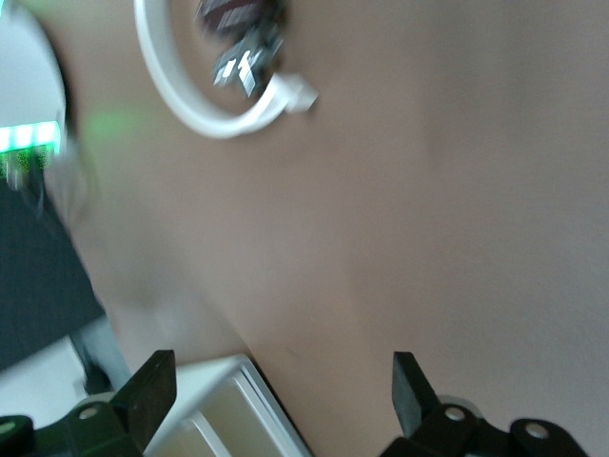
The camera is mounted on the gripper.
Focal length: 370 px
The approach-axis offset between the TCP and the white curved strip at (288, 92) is 10.4 cm.
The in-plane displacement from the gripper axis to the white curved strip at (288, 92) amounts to 0.3 cm to the left and 15.0 cm up.
